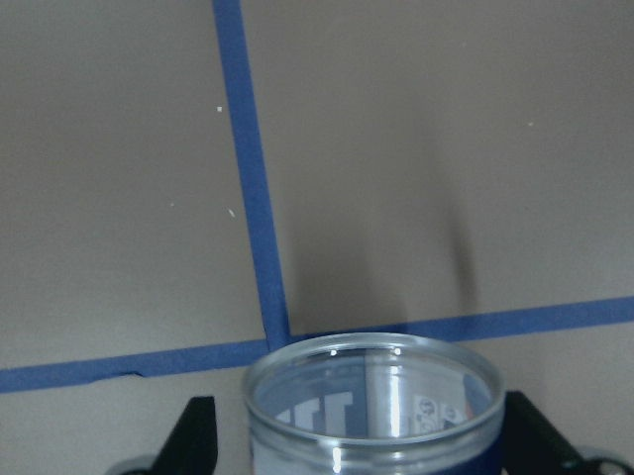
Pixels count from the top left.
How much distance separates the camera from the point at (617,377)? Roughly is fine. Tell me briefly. Close to 171 mm.
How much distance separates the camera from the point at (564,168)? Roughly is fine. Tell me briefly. Close to 164 mm.
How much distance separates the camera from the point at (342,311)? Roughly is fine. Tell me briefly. Close to 173 mm.
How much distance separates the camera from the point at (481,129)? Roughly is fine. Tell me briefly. Close to 164 mm.
